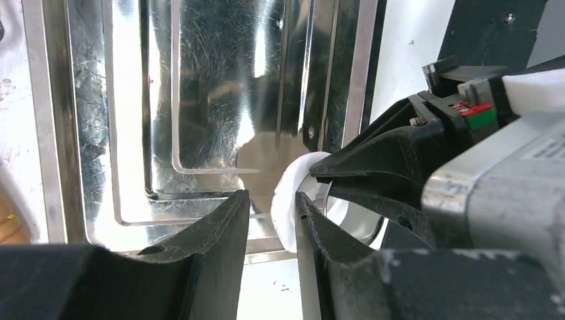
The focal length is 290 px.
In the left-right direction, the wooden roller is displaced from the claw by 173 millimetres left.
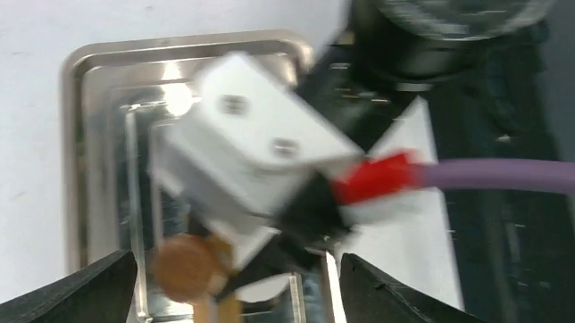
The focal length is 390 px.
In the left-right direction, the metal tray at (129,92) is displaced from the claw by 124 millimetres left.
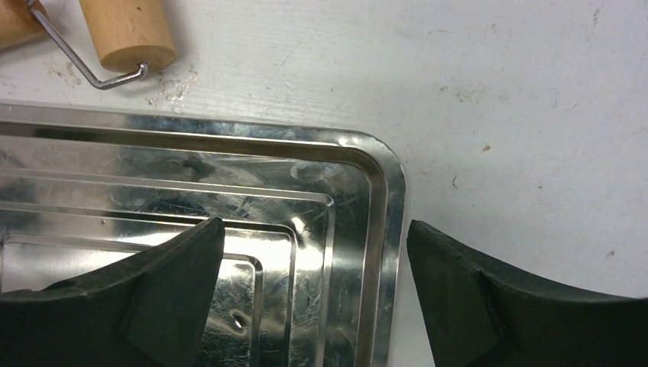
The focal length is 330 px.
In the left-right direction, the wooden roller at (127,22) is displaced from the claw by 98 millimetres left.
